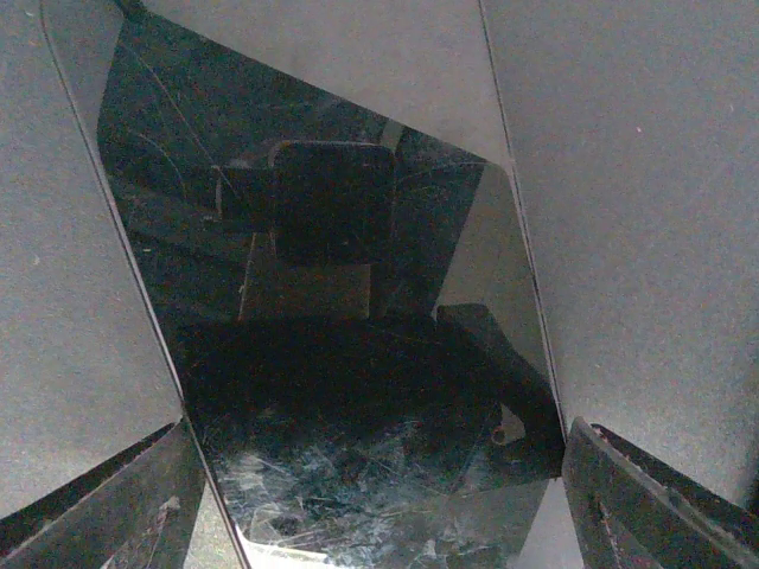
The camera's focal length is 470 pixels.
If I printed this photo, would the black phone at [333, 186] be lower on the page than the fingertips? No.
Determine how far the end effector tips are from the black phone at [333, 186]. 5 cm.
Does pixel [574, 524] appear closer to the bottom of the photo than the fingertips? Yes.
